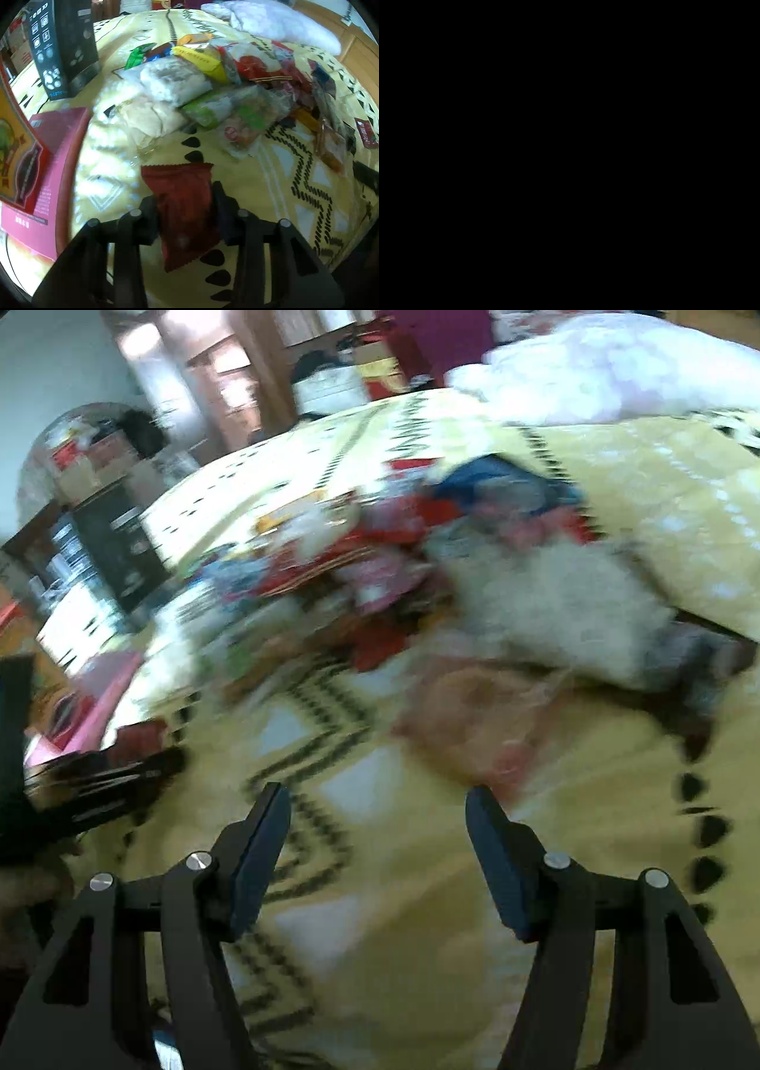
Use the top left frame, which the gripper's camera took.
1. Estimate the camera's range to the spot at (x=270, y=87). Answer in cm.
15.4 cm.
2. Tell me the distance between the camera and the dark red snack packet located at (x=182, y=201). Answer in cm.
8.9 cm.
3. From this vantage point, how far off is the yellow patterned blanket located at (x=272, y=201), in cm?
11.1 cm.
4. Which one is closer to the lens, the spot at (x=72, y=161) or the spot at (x=253, y=57), in this image?
The spot at (x=72, y=161).
